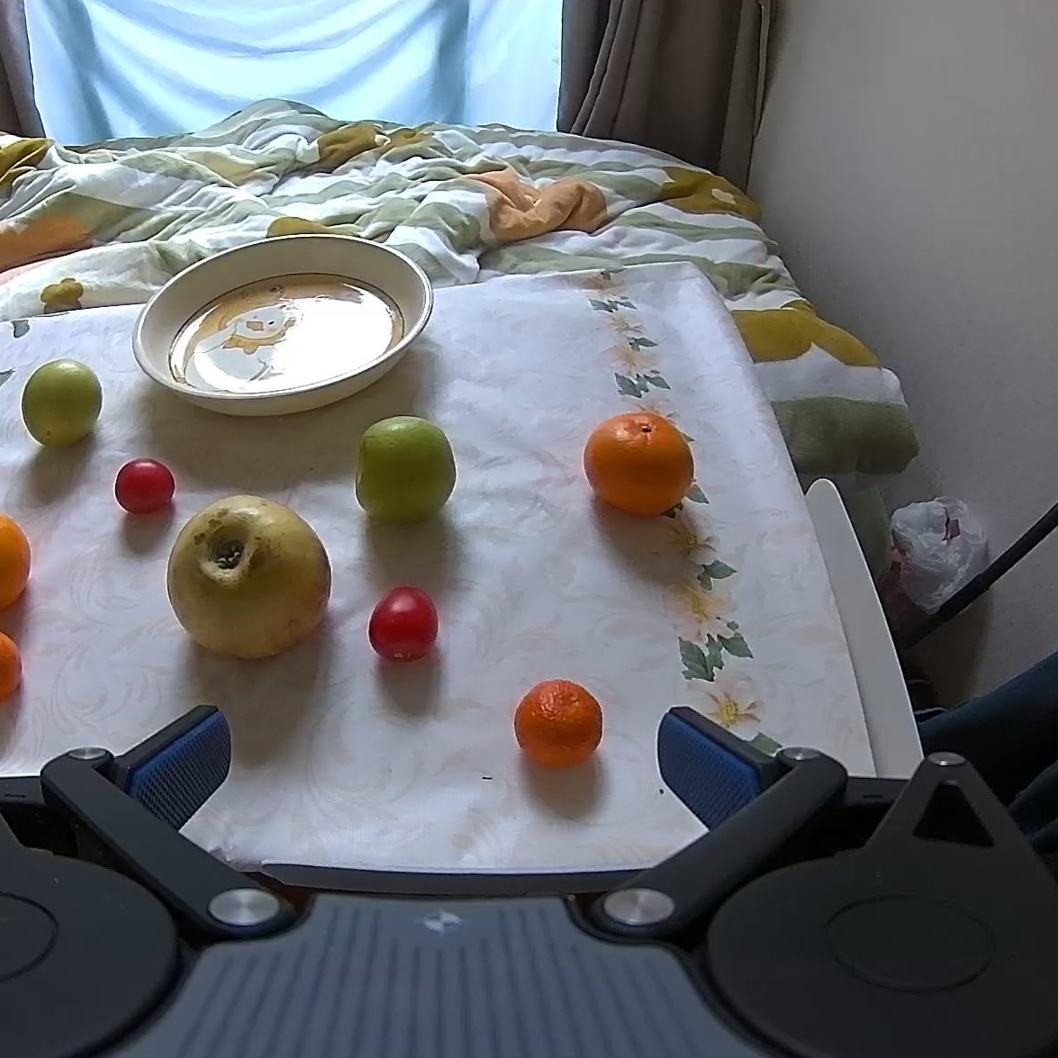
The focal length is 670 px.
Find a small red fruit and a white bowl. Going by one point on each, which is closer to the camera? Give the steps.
Small red fruit: pixel (402, 623), depth ≈ 28.1 cm
White bowl: pixel (351, 302), depth ≈ 45.0 cm
Compare the depths: 28.1 < 45.0
Closer to the camera: small red fruit
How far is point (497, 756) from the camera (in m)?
0.267
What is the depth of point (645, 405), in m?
0.400
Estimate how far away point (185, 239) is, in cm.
81.7
